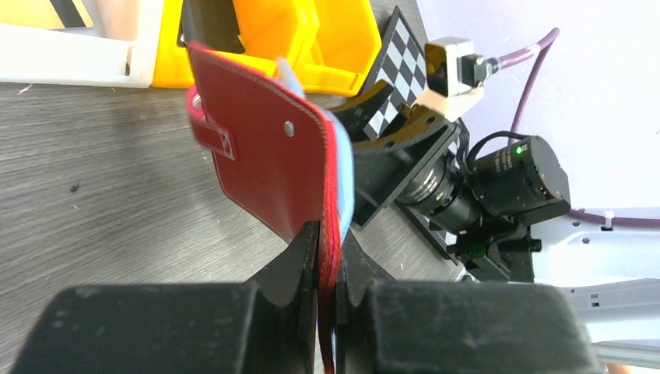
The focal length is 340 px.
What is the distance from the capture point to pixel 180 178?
0.847 ft

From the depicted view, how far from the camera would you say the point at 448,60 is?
25.6 centimetres

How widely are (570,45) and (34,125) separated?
0.745 meters

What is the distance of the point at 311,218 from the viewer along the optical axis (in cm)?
15.2

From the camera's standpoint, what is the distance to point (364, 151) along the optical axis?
0.233m

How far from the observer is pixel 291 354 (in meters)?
0.060

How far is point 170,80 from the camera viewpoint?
0.232 meters

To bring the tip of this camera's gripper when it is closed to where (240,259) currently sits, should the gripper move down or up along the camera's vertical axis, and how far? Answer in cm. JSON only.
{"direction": "down", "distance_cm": 4.2}

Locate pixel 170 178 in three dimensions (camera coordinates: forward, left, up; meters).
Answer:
(0.252, 0.120, 0.007)

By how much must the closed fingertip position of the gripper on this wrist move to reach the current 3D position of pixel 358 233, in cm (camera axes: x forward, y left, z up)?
(25.5, -3.7, -3.6)

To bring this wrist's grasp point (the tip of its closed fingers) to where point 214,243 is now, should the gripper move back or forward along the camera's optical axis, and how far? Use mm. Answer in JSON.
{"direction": "forward", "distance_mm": 119}

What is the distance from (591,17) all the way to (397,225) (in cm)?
49.2

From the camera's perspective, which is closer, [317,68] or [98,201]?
[98,201]

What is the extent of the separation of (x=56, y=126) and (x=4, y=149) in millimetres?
28

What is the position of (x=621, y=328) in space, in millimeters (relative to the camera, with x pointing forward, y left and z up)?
(361, -316, -152)

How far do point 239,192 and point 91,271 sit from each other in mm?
106

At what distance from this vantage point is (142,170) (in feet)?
0.780

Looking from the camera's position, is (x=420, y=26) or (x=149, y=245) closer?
(x=149, y=245)

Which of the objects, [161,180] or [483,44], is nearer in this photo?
[161,180]

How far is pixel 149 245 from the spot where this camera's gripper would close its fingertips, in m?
0.149

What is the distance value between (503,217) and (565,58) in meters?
0.466

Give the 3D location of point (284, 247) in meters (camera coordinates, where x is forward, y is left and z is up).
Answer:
(0.320, 0.043, -0.057)

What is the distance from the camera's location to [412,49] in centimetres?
57.5

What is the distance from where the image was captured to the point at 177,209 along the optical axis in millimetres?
252

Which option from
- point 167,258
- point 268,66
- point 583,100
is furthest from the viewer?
point 583,100

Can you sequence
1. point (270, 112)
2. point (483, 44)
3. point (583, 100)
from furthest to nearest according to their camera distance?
point (483, 44) > point (583, 100) > point (270, 112)

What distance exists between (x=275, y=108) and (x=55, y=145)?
6.18 inches
